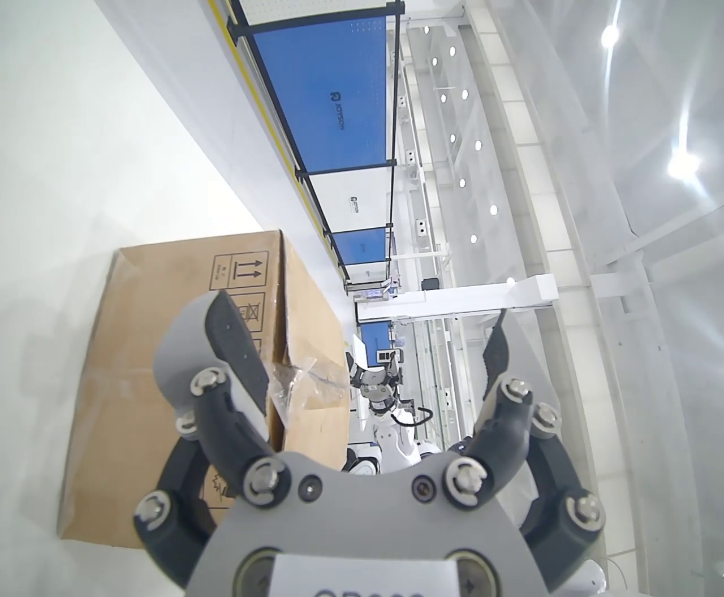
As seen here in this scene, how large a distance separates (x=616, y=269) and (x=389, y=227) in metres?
5.505

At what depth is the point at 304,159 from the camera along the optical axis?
2.819 m

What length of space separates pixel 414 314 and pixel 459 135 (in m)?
5.947

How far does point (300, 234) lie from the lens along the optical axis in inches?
120.17

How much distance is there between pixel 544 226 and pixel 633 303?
2606 millimetres

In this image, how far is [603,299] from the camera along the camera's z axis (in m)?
6.056

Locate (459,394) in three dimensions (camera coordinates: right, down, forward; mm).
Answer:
(2833, 3013, 8455)

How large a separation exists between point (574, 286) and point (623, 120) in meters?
3.597

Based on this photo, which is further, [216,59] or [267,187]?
[267,187]

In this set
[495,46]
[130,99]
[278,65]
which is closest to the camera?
[130,99]

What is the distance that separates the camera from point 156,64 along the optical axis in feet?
3.430

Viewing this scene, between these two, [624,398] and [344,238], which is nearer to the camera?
[344,238]

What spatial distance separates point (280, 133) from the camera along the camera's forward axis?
250.6 centimetres

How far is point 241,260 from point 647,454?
27.518 feet

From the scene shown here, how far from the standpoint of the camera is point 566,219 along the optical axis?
6.662 m

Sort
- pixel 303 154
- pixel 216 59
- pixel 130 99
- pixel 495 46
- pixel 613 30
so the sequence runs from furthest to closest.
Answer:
pixel 495 46, pixel 613 30, pixel 303 154, pixel 216 59, pixel 130 99

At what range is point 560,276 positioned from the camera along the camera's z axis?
641.0cm

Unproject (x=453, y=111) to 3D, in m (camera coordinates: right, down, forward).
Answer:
(2.699, -6.026, 8.478)

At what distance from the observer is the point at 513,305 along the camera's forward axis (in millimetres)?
7160

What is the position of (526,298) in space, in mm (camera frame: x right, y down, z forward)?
(4048, 3, 6873)

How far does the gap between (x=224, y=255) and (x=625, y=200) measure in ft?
25.014

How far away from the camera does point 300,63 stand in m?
1.936

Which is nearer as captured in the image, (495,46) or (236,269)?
(236,269)
